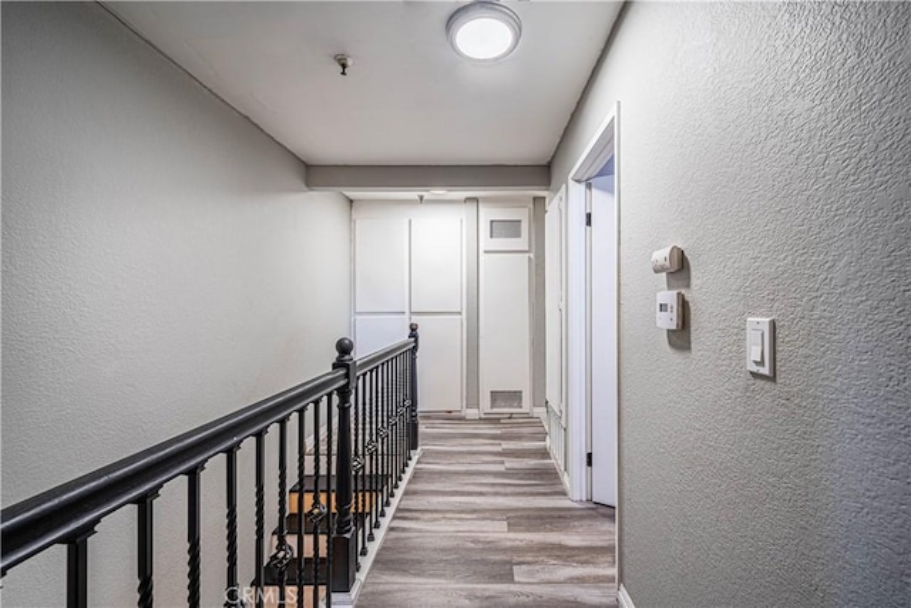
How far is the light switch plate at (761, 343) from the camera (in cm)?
88.5
